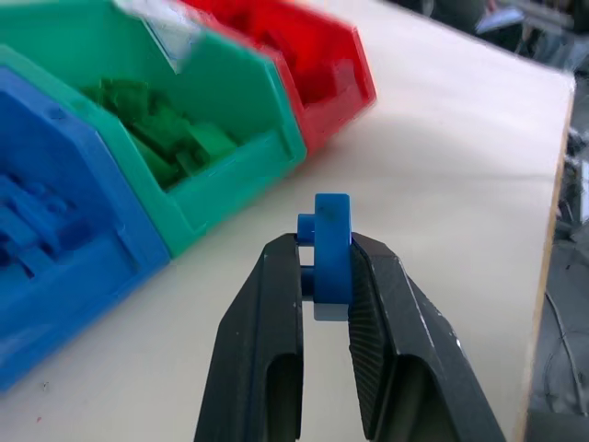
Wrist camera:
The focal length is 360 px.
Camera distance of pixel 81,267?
14.4 centimeters from the camera.
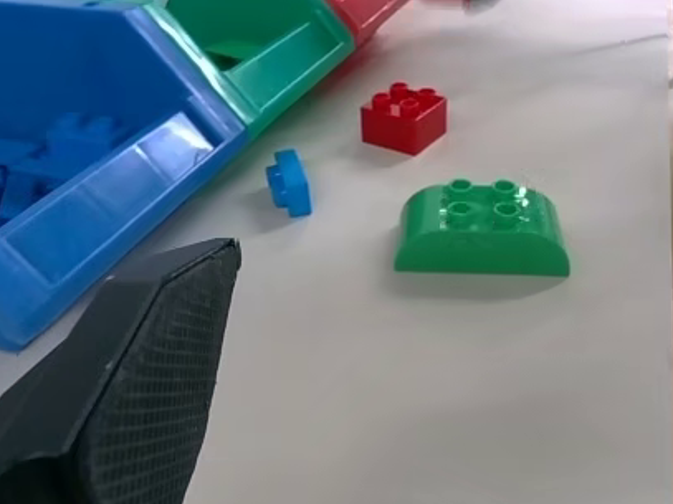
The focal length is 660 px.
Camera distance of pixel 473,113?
34.5 centimeters from the camera.
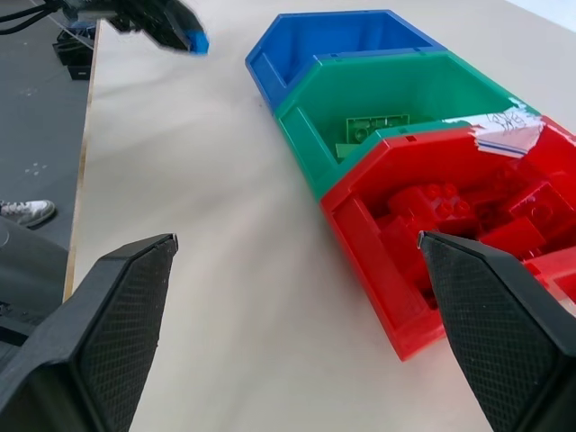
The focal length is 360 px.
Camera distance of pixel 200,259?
25.4 centimeters from the camera.
